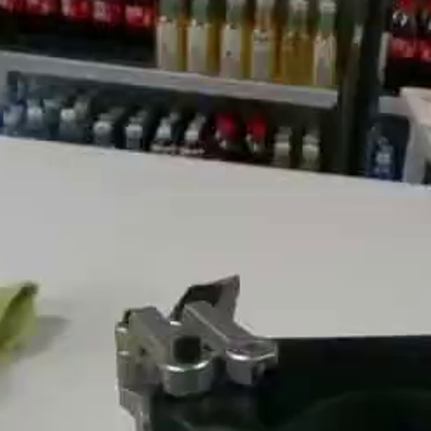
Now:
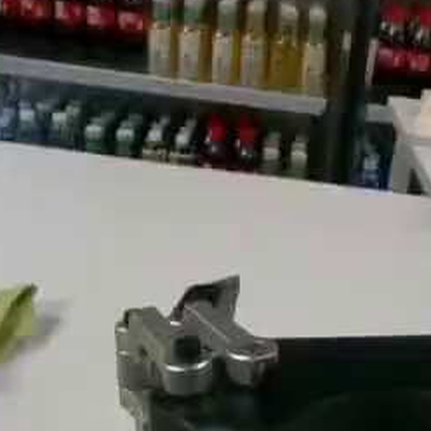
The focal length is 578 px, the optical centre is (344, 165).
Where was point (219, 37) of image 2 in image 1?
[228, 30]
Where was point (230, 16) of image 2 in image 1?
[238, 9]
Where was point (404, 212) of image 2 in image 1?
[418, 205]
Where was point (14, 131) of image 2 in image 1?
[22, 128]
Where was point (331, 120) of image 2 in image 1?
[343, 113]
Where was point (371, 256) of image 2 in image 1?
[390, 250]
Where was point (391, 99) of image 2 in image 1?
[404, 90]
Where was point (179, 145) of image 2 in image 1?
[189, 140]
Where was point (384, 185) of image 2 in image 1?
[399, 177]
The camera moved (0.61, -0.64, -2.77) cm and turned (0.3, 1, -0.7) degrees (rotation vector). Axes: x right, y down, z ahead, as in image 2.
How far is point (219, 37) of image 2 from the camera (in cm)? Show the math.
Match in image 1: (228, 30)
Lens distortion: small
Corrected for the turn = (228, 30) rotated by (-0.3, -1, 0.7) degrees = (219, 31)
Disparity in y = 31 − 37 = -6 px, too small to triangulate
Depth by eye ≈ 135.3 cm
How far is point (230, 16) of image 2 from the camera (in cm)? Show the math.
Match in image 1: (238, 9)
Lens distortion: small
Corrected for the turn = (238, 9) rotated by (-0.3, -1, 0.7) degrees = (230, 10)
Disparity in y = 10 − 16 = -6 px, too small to triangulate
Depth by eye ≈ 135.0 cm
